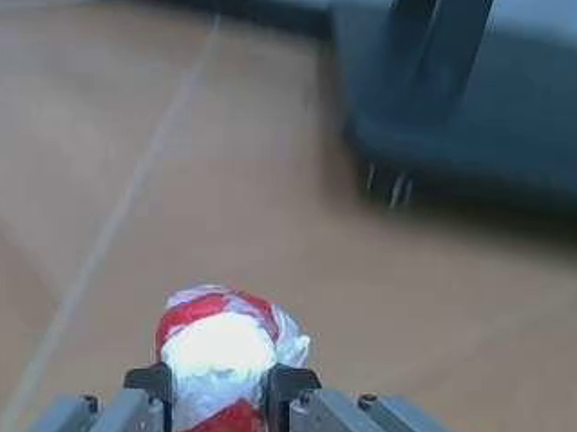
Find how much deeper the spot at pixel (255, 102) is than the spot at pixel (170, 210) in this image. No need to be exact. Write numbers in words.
two hundred twenty-six millimetres
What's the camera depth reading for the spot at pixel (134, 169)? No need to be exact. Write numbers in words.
five hundred seventy-four millimetres
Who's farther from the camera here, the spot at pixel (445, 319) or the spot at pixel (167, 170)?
the spot at pixel (167, 170)
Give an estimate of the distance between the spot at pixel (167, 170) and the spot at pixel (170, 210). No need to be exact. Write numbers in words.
sixty-four millimetres
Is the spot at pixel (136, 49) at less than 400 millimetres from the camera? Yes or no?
no
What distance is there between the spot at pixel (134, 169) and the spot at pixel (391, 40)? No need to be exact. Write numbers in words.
three hundred fifteen millimetres
